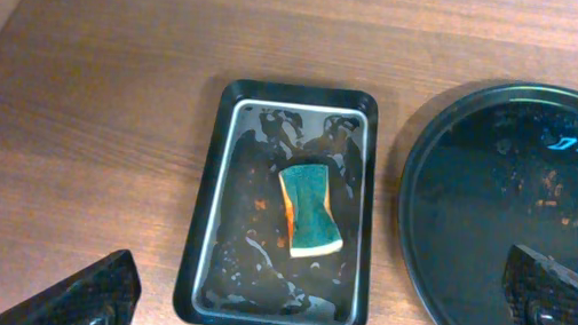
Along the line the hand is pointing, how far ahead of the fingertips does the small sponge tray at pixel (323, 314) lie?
7.5 in.
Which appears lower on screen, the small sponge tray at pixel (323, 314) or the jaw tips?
The small sponge tray at pixel (323, 314).
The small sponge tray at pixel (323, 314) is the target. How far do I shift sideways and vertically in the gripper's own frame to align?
Left 0.1 in / down 10.2 in.
